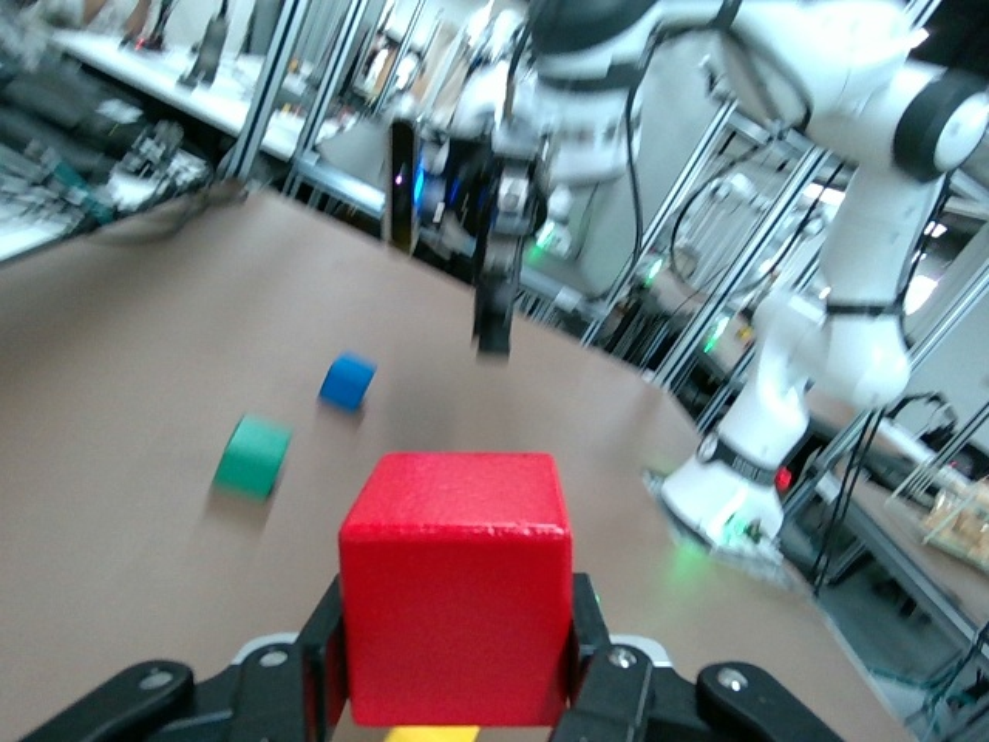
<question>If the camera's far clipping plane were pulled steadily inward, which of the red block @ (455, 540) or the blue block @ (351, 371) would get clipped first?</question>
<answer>The blue block.</answer>
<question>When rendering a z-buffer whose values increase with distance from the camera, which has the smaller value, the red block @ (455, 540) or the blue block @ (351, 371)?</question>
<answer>The red block.</answer>
